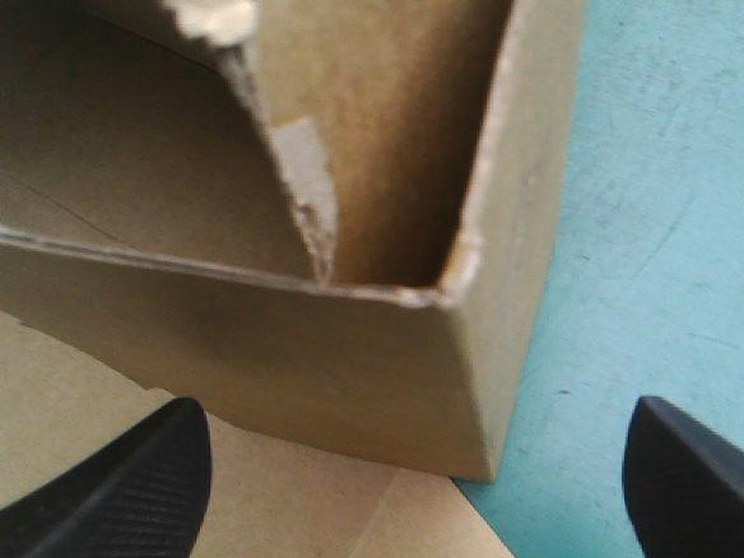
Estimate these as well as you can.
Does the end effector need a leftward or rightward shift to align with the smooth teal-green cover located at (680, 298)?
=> I'm going with right.
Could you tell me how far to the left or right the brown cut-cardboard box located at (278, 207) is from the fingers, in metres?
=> Roughly 0.06 metres left.
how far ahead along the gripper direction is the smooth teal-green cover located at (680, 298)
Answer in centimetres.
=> About 12 centimetres, forward only.
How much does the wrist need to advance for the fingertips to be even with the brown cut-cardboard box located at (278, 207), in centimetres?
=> Something like 17 centimetres.
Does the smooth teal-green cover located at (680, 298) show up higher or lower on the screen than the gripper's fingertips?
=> In the picture, the smooth teal-green cover located at (680, 298) appears higher than the gripper's fingertips.
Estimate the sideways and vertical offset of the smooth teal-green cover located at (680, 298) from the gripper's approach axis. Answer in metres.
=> Go 0.10 metres right and 0.02 metres down.
